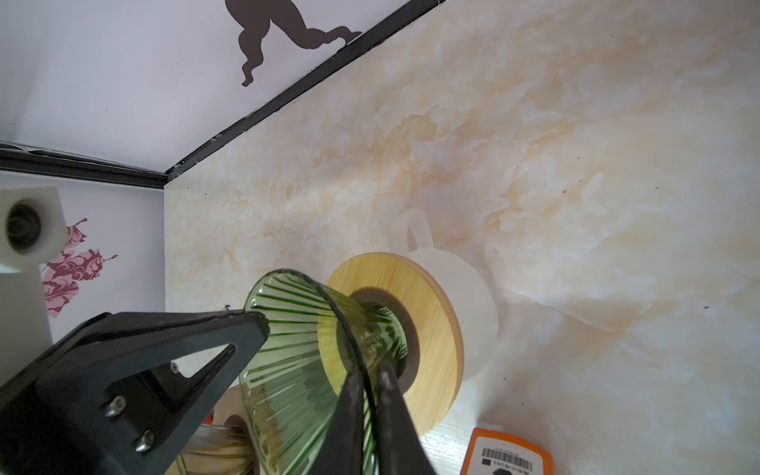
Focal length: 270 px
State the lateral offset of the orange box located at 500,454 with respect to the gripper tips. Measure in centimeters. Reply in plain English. That's 9.2 cm to the right.
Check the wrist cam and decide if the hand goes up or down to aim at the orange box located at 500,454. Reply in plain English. Move the hand down.
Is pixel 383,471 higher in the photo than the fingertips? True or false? False.
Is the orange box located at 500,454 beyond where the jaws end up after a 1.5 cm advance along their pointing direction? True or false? True
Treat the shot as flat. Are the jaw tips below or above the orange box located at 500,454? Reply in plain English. The jaw tips appear above the orange box located at 500,454 in the shot.
